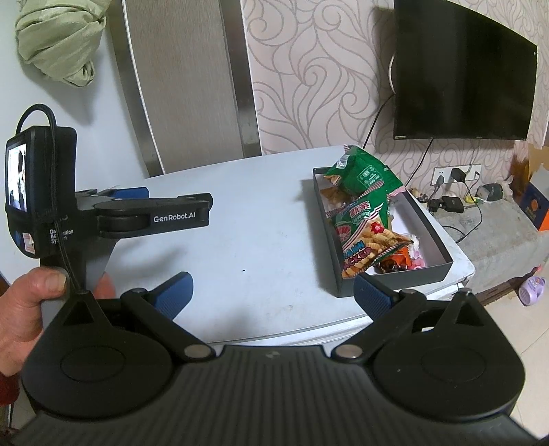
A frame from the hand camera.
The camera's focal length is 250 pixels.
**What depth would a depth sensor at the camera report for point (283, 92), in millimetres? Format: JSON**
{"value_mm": 761}

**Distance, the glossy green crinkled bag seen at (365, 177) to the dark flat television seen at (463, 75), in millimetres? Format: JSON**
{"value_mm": 727}

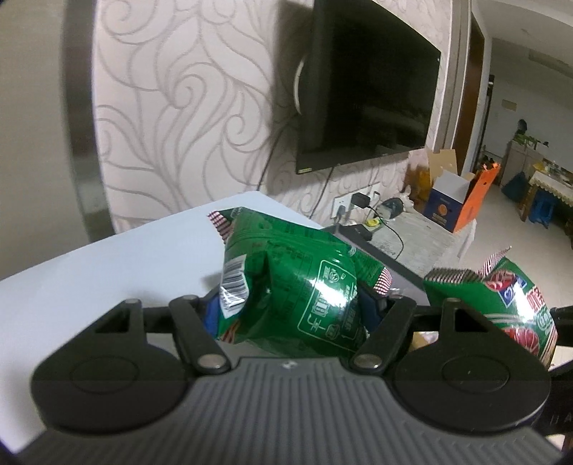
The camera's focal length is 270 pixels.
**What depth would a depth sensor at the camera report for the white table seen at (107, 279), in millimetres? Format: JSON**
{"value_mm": 267}

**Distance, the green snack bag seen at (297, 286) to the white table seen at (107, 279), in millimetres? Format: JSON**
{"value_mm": 280}

